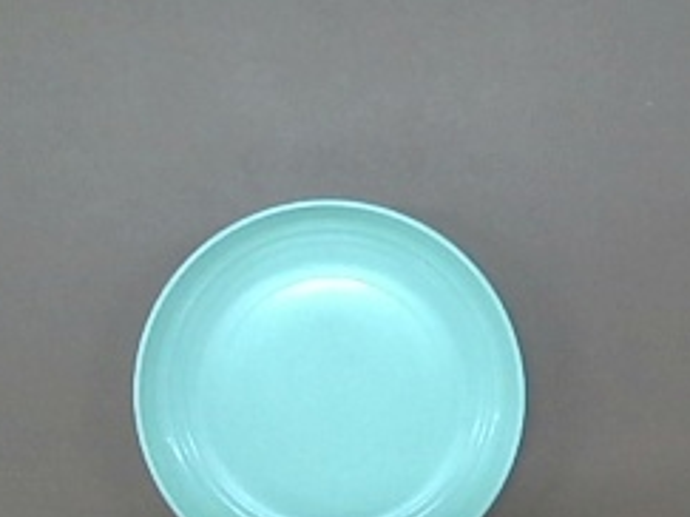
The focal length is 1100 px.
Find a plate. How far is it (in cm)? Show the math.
Pixel: (330, 367)
Edge pixels: (134, 393), (523, 393)
Apparent size = 523 - 134 = 389 px
Physical size ≈ 19.7 cm
Depth = focal length * physical size / apparent size = 1100 * 19.7 / 389 = 55.7 cm
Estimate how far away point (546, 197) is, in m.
0.574
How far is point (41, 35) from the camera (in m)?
0.564
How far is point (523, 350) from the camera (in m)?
0.581
